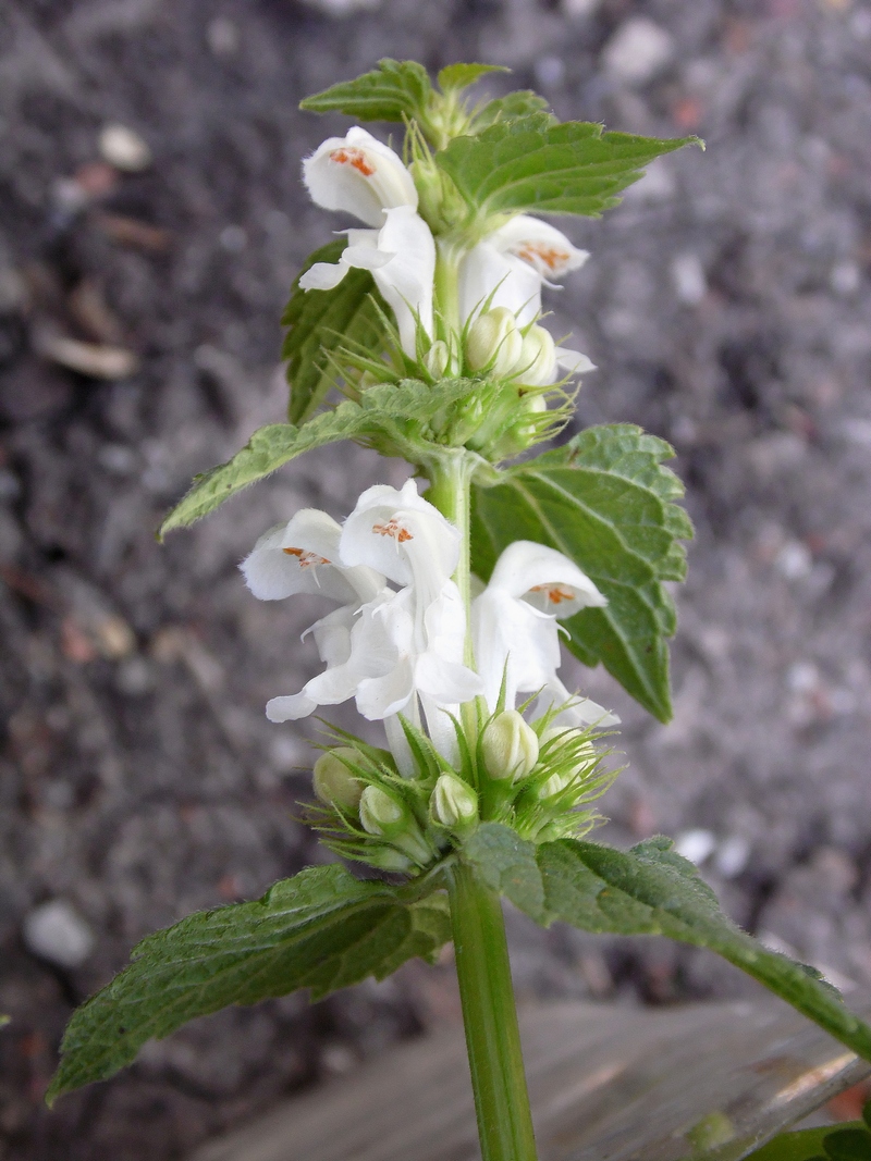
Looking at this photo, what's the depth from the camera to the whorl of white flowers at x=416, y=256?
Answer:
7.4 inches
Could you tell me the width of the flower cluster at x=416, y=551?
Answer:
1.6 inches
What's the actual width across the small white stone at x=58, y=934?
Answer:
0.5 inches
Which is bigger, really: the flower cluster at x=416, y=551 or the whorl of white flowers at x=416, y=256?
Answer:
the flower cluster
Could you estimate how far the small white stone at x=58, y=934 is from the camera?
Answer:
13.0 inches
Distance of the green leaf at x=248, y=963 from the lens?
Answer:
7.1 inches
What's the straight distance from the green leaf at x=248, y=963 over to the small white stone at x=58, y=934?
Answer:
6.5 inches
